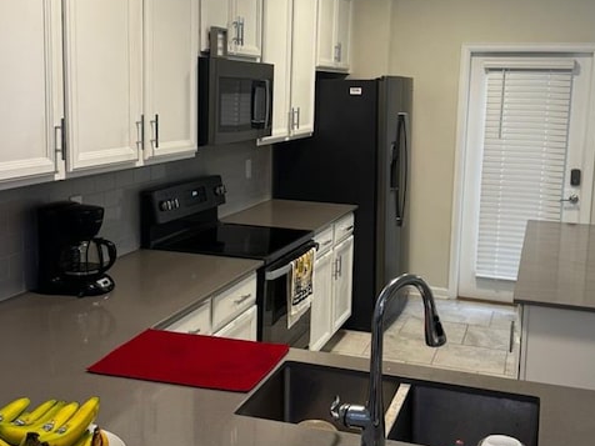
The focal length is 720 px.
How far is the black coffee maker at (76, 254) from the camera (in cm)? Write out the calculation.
Endpoints: (76, 201), (76, 296)
True span: about 33.1 cm
Apparent span = 296 - 201 = 95 px
Depth = focal length * true span / apparent span = 720 * 33.1 / 95 = 250.9 cm
